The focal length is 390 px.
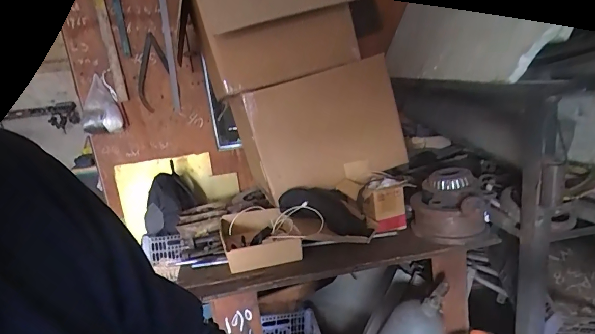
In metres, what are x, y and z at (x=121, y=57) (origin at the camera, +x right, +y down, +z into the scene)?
(-0.763, -0.476, 1.693)

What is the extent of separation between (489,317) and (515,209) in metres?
0.552

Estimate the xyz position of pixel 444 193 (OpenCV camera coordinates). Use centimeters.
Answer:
(42.2, 7.7, 111.8)

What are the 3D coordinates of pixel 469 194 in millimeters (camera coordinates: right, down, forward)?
(474, 77, 1078)

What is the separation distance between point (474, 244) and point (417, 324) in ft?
0.997

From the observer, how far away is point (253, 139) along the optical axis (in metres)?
1.456

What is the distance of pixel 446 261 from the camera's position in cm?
115.4

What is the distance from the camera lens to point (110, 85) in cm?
173.6

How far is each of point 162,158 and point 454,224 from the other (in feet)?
4.433

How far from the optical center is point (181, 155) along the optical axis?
1913 millimetres

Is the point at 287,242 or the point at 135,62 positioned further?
the point at 135,62

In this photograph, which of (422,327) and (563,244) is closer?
(422,327)

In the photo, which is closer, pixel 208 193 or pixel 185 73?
pixel 185 73

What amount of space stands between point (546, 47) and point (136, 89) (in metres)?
1.567

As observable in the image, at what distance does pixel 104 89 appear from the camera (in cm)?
173.8

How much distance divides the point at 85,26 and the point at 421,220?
60.74 inches

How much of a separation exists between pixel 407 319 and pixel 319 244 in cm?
36.8

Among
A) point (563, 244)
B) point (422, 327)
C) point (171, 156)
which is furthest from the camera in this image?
point (171, 156)

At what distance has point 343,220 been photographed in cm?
123.9

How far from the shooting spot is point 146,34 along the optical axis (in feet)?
5.491

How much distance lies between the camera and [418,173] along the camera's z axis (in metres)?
1.602

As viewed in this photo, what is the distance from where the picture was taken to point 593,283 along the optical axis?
116.1cm

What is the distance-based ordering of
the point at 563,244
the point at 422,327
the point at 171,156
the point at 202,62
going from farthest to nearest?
1. the point at 171,156
2. the point at 202,62
3. the point at 563,244
4. the point at 422,327
